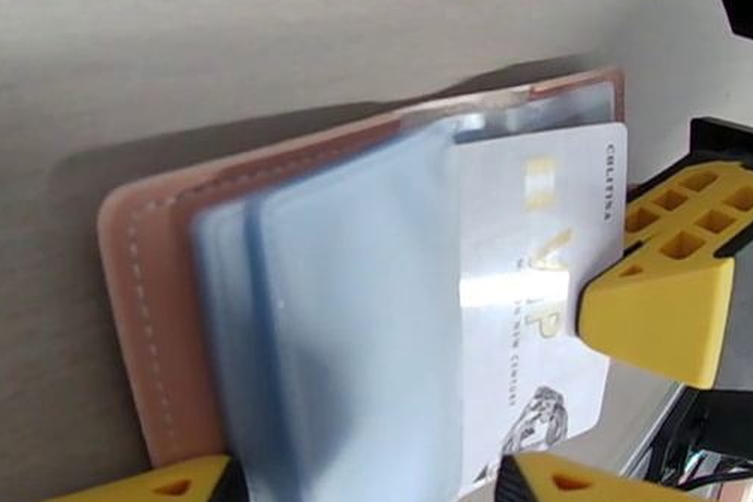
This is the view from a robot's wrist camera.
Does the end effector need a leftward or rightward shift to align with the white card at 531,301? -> right
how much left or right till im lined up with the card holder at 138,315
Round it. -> left 3 cm
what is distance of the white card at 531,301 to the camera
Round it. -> 13 cm
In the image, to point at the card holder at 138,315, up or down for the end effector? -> up
